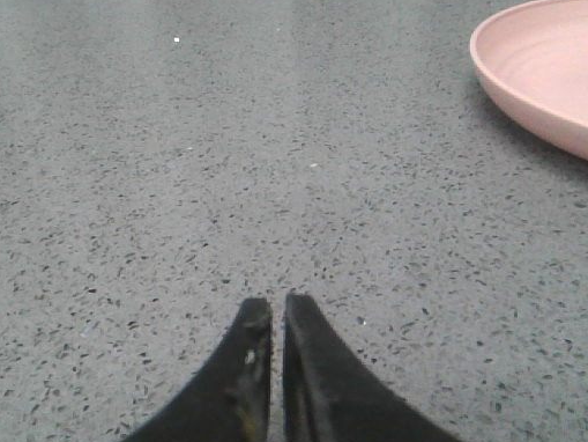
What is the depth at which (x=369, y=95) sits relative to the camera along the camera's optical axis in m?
0.320

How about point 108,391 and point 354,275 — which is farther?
point 354,275

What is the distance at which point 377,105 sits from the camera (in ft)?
1.010

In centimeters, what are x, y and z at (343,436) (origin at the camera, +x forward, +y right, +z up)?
(6.5, 0.6, -2.4)

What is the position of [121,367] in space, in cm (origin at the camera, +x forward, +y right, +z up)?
(17.1, -5.1, -4.4)

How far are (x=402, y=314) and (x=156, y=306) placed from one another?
0.081 m

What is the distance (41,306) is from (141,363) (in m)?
0.047

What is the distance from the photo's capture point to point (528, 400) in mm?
158

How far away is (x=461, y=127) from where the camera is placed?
0.928 ft

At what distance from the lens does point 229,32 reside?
423mm

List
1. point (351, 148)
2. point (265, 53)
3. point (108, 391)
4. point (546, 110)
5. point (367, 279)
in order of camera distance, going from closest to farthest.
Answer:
point (108, 391)
point (367, 279)
point (546, 110)
point (351, 148)
point (265, 53)

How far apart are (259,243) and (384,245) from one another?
1.84 inches

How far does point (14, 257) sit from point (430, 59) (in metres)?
0.265

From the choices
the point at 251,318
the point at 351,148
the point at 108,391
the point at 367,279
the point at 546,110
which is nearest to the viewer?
the point at 251,318

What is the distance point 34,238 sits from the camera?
0.224 meters

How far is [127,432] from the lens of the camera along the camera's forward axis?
0.153m

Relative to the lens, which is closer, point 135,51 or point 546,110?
point 546,110

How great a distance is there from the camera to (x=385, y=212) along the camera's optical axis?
22.9 centimetres

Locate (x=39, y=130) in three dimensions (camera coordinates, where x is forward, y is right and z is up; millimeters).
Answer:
(301, -136, 49)

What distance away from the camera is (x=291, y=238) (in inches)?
8.59

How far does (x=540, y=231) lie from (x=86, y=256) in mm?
170

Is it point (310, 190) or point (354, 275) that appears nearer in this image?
point (354, 275)

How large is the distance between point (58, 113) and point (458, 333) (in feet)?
0.818
